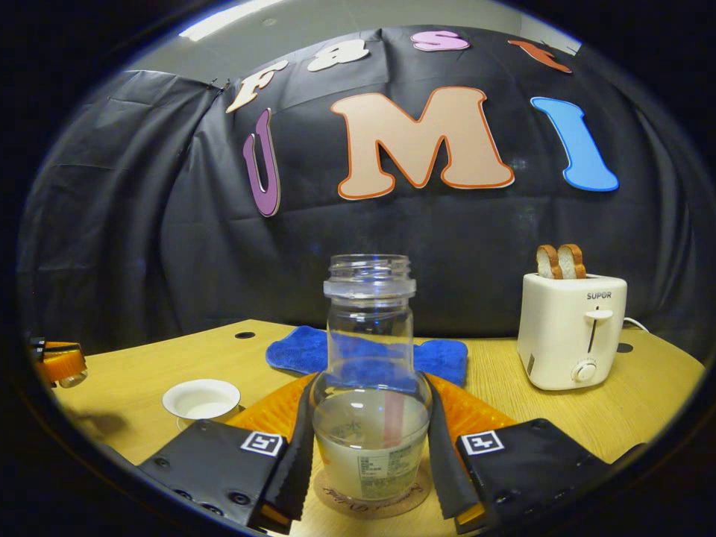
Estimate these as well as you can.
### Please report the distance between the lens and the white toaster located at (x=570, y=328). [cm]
18.3 cm

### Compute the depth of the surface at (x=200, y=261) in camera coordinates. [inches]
24.4 in

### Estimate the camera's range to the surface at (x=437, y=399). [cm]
9.8 cm

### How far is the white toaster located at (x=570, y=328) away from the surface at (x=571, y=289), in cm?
5.3 cm

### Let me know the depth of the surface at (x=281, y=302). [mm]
638 mm

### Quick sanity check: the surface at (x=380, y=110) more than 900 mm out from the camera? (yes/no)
no

